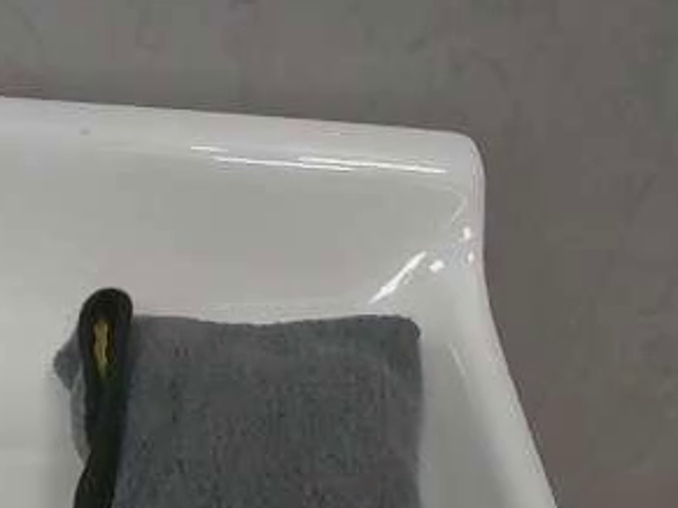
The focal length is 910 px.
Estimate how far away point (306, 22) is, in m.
0.279
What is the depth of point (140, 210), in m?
0.280
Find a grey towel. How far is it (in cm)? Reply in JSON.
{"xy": [264, 485], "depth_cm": 21.4}
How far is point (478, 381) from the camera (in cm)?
25.5
